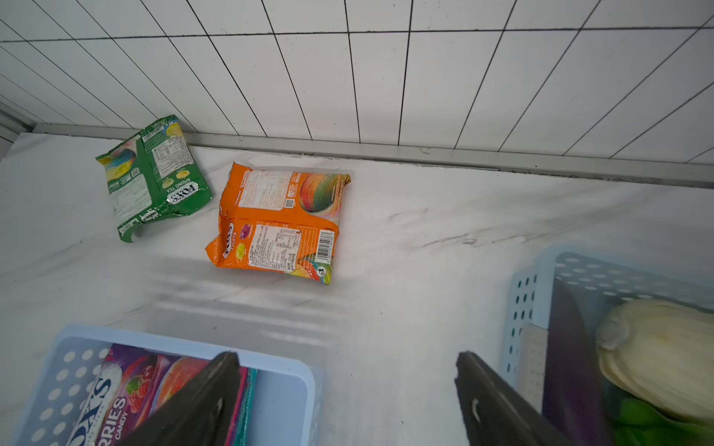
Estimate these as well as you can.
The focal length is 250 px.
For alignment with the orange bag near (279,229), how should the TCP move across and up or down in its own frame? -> In the tool frame, pointing the fingers straight at the orange bag near (279,229) calls for a shift of 8.3 centimeters to the left and 5.2 centimeters down.
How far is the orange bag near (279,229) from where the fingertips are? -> The Euclidean distance from the gripper fingertips to the orange bag near (279,229) is 22.3 centimeters.
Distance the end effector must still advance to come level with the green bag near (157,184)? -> For the fingertips to be even with the green bag near (157,184), the arm must advance 27.9 centimeters.
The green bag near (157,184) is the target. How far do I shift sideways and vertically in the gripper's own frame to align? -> The sideways and vertical offset from the gripper's axis to the green bag near (157,184) is 27.4 centimeters to the left and 2.6 centimeters down.
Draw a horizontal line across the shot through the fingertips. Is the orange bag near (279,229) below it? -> No.
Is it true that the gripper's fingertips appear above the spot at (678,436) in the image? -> Yes.
